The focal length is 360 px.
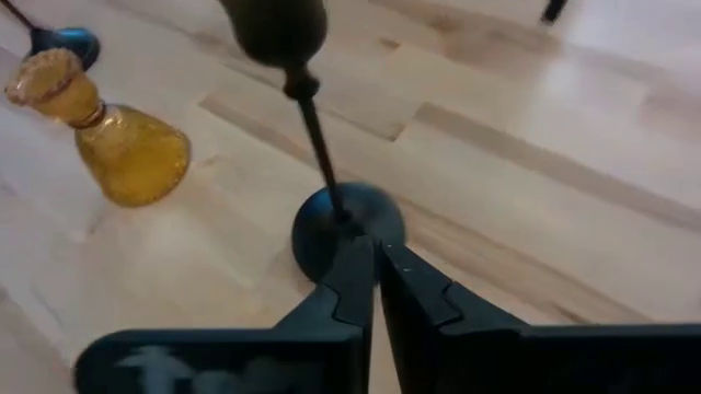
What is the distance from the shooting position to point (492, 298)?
192 mm

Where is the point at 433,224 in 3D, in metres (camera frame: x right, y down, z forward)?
(0.051, 0.017, 0.215)

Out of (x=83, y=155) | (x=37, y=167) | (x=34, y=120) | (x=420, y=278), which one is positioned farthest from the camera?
(x=34, y=120)

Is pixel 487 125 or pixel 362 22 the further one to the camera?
pixel 362 22

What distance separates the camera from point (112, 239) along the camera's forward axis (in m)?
0.240

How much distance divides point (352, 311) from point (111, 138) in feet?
0.736

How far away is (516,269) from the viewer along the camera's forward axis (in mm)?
197

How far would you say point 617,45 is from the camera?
25.8cm

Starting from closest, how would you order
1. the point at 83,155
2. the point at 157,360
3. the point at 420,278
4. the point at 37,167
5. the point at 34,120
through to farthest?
1. the point at 157,360
2. the point at 420,278
3. the point at 83,155
4. the point at 37,167
5. the point at 34,120

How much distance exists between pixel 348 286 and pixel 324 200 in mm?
141

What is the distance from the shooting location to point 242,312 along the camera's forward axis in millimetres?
207

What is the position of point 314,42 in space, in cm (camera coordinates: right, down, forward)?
(-0.8, -3.7, 8.6)

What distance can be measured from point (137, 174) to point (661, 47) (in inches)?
14.75

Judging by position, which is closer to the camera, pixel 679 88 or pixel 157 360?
pixel 157 360

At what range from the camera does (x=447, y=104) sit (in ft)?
0.832

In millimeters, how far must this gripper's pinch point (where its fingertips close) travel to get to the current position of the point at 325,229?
99

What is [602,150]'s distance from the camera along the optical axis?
223 mm

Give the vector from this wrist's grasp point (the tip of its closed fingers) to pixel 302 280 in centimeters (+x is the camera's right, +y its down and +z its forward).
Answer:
(-3.7, 3.0, 10.1)

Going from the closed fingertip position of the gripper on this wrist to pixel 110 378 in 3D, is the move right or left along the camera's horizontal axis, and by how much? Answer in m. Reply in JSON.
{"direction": "left", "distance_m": 0.034}

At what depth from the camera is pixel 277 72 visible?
290 mm

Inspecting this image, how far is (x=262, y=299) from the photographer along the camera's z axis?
0.208m

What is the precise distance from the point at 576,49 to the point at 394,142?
0.155 meters

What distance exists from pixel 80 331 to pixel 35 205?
11.2cm

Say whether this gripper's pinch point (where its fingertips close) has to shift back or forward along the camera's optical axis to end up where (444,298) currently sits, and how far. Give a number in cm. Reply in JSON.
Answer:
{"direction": "back", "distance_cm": 4.0}

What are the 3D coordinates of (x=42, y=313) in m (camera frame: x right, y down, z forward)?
(-0.192, 0.073, 0.222)

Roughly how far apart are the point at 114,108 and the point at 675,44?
1.266 feet

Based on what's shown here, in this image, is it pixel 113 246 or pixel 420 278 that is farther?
pixel 113 246
